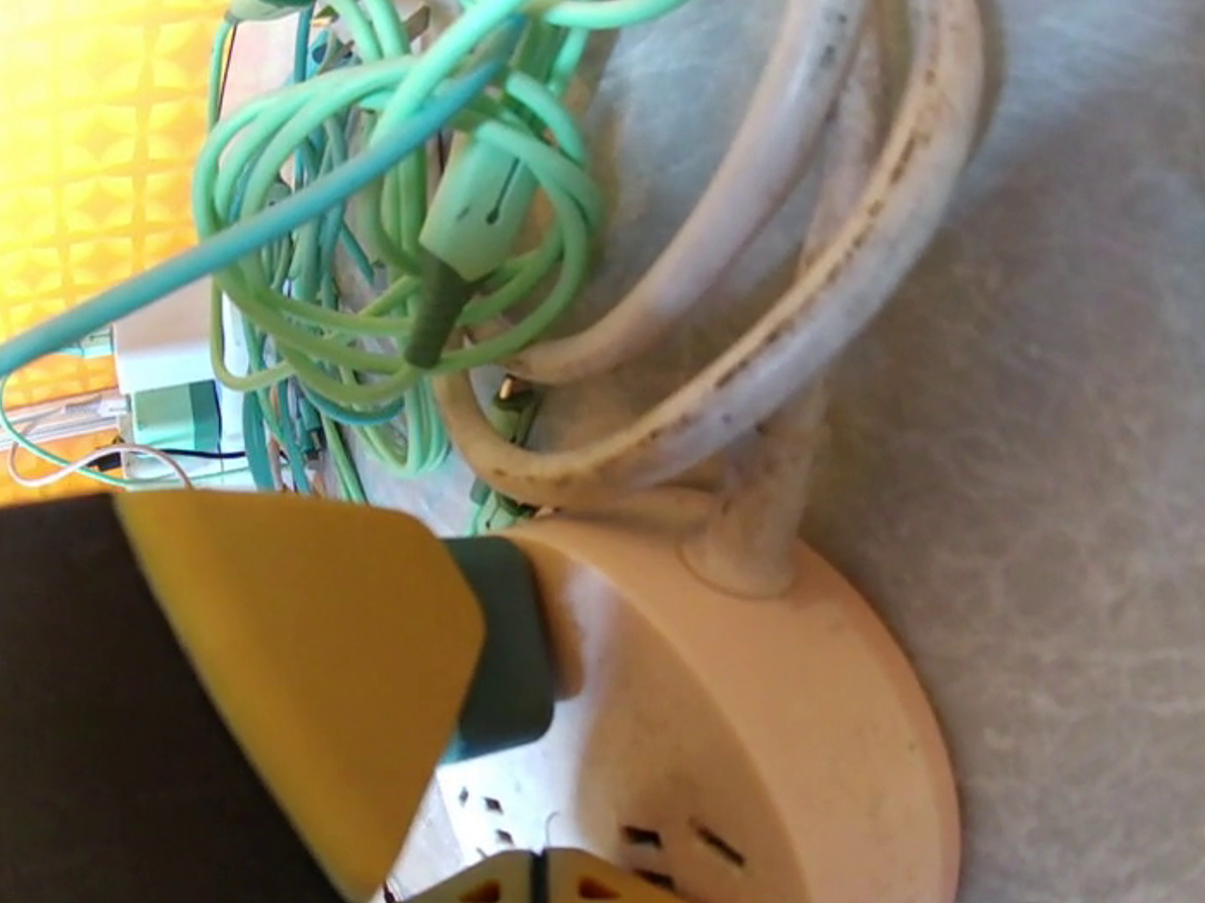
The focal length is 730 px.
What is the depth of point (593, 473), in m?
0.08
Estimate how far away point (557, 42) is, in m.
0.09
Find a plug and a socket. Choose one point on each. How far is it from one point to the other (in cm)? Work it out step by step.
Plug: at (505, 643), depth ≈ 8.2 cm
Socket: at (757, 740), depth ≈ 6.0 cm
Gap across the image ≈ 2.4 cm
Depth gap = 8.2 - 6.0 = 2.2 cm
Straight-line distance = √(gap across the image² + depth gap²) = √(2.4² + 2.2²) = 3.3 cm
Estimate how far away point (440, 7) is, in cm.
11.1
